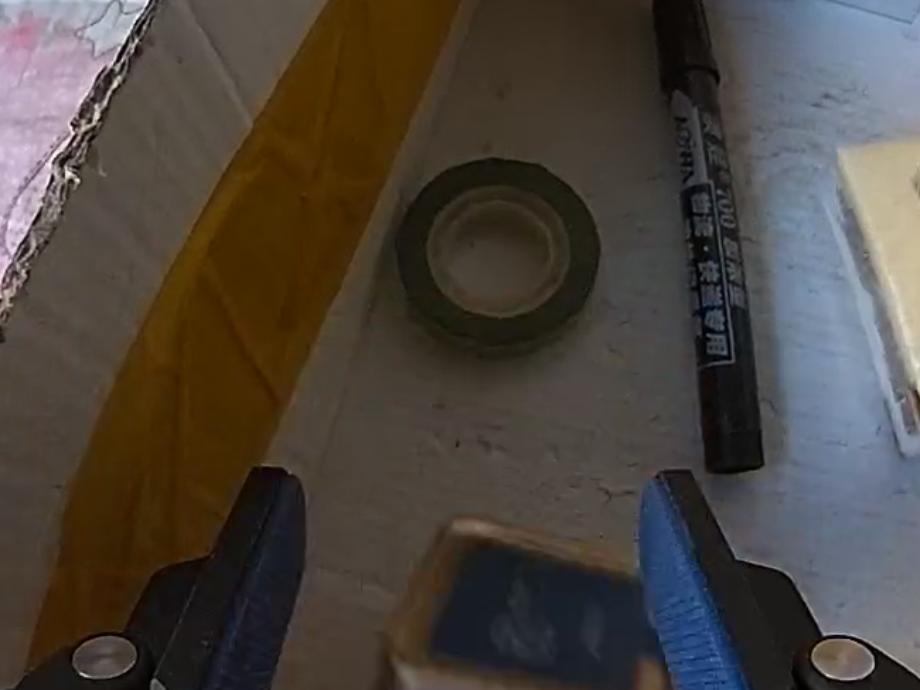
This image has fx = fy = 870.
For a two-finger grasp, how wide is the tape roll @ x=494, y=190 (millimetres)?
48 mm
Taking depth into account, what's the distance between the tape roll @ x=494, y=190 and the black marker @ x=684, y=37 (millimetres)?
66 mm
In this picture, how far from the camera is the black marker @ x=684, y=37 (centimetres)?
22.0 cm
